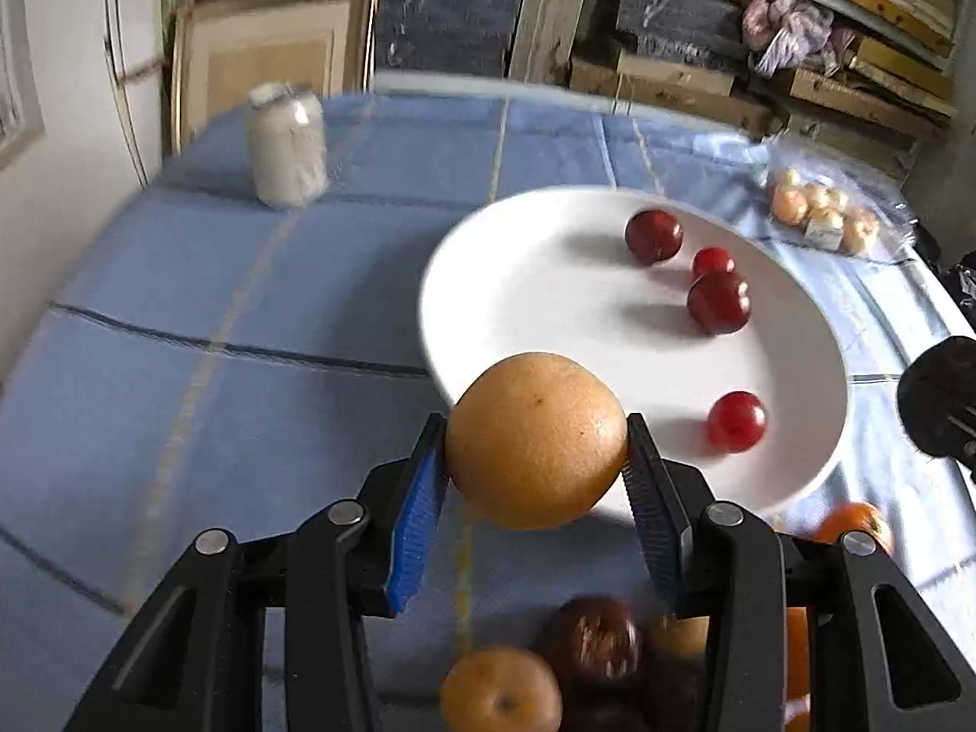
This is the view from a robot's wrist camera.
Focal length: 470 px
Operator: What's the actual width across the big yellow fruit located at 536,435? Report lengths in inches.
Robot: approx. 1.6 inches
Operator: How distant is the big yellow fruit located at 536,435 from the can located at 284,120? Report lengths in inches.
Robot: approx. 12.1 inches
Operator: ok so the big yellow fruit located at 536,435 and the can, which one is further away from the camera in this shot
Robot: the can
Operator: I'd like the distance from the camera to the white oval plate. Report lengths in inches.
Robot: approx. 11.8 inches
